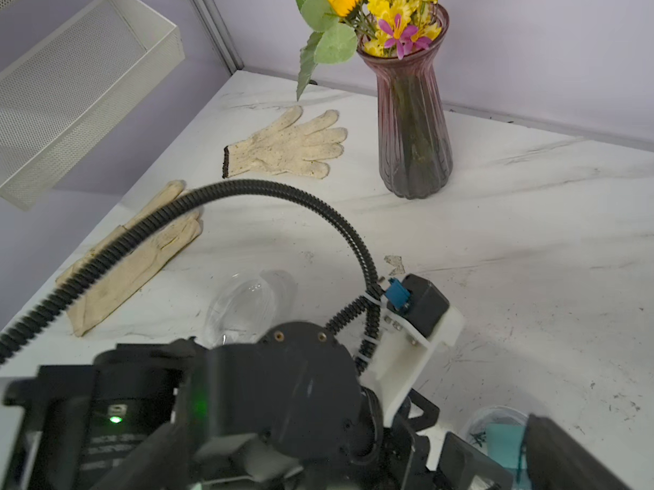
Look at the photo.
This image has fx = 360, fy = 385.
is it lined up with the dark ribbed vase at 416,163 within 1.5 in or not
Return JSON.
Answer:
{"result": false}
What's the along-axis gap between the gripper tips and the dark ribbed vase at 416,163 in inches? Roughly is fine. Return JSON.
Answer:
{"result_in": 16}
